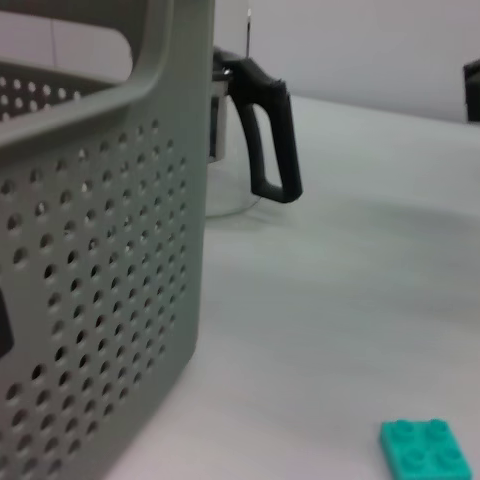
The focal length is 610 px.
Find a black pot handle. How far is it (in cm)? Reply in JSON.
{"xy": [251, 87], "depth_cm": 43.2}
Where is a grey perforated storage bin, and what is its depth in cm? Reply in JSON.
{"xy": [87, 185], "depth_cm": 19.6}
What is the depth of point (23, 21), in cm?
69.8
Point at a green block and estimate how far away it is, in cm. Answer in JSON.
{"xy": [422, 450], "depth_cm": 26.8}
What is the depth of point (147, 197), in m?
0.228
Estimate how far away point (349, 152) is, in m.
0.647
